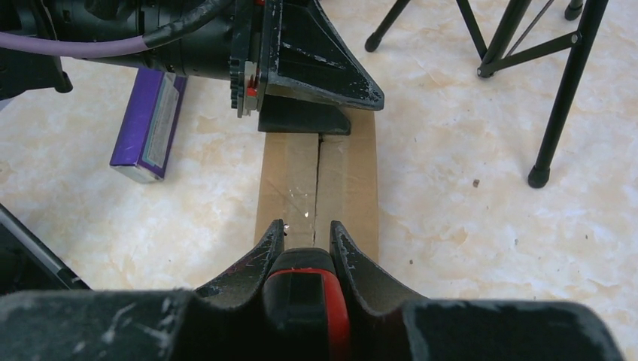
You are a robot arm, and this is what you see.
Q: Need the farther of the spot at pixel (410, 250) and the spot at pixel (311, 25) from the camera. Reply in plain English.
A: That's the spot at pixel (410, 250).
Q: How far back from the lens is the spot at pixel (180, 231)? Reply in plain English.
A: It's 15.5 inches away.
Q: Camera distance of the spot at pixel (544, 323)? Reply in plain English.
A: Somewhere near 1.3 inches.
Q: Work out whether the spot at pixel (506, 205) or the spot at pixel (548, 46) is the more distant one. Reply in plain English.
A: Looks like the spot at pixel (506, 205).
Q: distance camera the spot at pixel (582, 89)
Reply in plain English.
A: The spot at pixel (582, 89) sits about 15.6 inches away.
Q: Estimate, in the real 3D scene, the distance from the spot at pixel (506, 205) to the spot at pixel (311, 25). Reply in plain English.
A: About 11.3 inches, straight-line.
